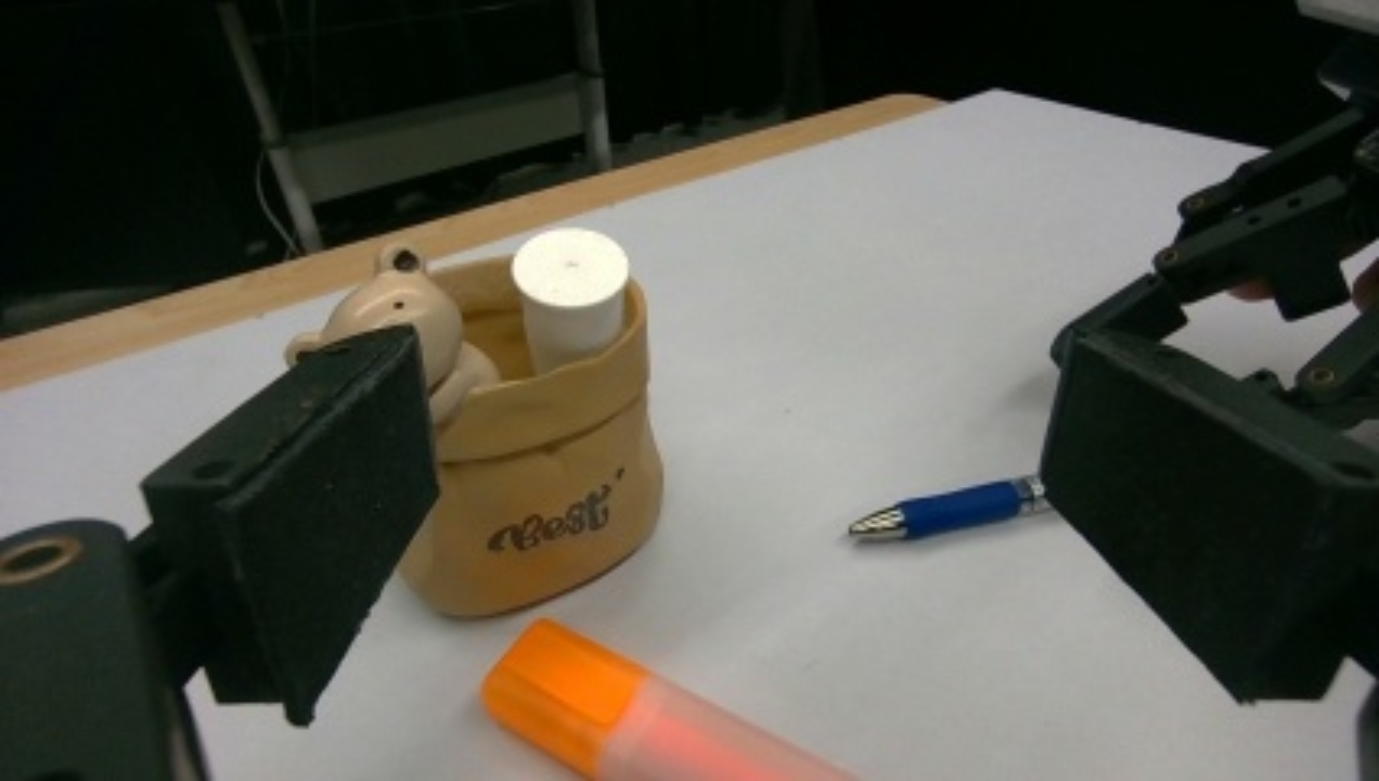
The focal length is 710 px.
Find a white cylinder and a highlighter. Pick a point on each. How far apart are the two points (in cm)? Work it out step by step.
White cylinder: at (570, 294), depth ≈ 15.7 cm
Highlighter: at (652, 717), depth ≈ 16.2 cm
Offset in the image plane ≈ 9.8 cm
Depth offset = 16.2 - 15.7 = 0.5 cm
Total distance = sqrt(offset in the image plane^2 + depth offset^2) = sqrt(9.8^2 + 0.5^2) = 9.8 cm
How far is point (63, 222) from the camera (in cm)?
149.9
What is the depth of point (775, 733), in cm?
17.3
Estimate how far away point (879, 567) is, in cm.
21.2
